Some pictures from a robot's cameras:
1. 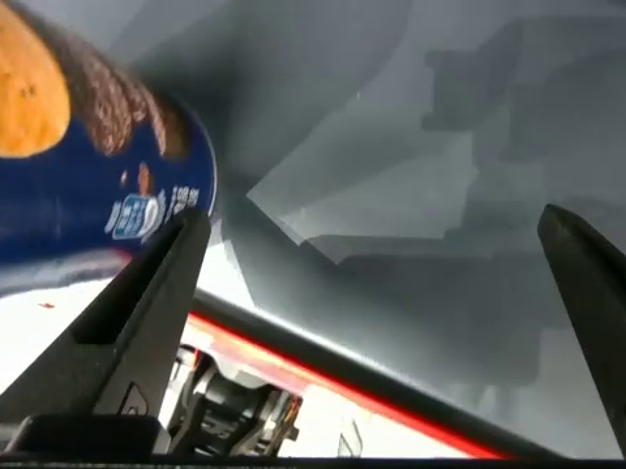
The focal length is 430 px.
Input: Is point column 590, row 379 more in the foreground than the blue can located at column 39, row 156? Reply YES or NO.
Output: NO
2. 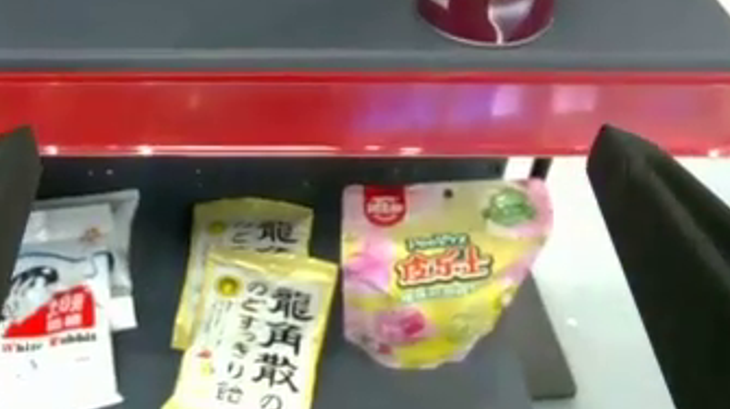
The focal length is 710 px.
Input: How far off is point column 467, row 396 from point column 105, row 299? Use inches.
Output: ~14.3 inches
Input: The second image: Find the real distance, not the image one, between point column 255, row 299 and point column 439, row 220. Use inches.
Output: ~8.8 inches
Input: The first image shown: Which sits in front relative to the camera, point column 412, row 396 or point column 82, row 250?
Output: point column 82, row 250
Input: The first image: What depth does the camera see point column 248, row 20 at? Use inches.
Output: ~5.7 inches
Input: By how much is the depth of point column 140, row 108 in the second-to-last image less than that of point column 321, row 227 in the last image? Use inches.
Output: 27.6 inches
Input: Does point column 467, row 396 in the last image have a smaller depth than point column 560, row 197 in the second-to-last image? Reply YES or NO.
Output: NO
